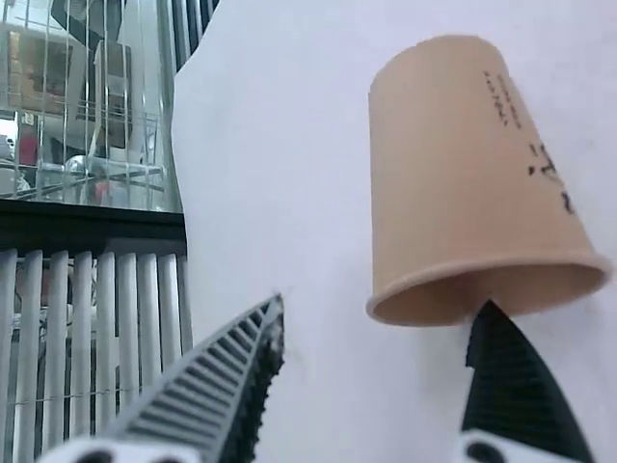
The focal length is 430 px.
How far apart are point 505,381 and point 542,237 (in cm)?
3.7

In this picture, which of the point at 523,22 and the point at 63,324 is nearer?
the point at 523,22

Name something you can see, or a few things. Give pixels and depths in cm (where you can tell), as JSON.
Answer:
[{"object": "metal rack", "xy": [77, 106]}, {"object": "tan paper cup", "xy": [473, 192], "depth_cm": 11.4}]

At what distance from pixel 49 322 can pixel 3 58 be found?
0.387 metres

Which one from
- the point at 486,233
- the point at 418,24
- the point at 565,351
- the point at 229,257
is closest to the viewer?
the point at 486,233

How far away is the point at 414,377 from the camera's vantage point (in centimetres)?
20.7

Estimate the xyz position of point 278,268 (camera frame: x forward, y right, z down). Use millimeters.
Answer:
(319, -23, 26)

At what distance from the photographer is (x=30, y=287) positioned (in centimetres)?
47.3

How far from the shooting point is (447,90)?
133 millimetres

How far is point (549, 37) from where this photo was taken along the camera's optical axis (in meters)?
0.157

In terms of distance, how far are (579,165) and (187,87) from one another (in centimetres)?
46.7

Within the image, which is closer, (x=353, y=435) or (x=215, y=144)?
(x=353, y=435)

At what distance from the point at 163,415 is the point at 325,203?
194 millimetres

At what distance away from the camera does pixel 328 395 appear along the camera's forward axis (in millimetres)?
263

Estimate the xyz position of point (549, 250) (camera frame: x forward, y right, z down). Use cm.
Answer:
(10.5, 5.8, 0.4)

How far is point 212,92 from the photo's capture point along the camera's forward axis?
45.5 cm

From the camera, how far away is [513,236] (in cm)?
10.6

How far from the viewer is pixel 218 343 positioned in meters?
0.104
